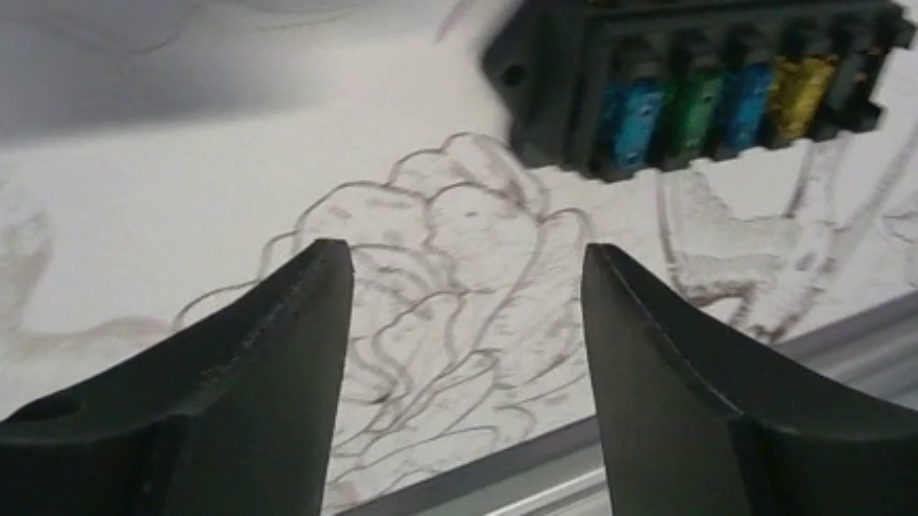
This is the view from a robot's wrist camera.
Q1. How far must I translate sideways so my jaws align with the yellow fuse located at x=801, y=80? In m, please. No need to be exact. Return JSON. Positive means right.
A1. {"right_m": 0.08}

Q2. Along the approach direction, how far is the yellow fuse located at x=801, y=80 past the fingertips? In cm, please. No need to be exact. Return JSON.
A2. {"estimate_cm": 5}

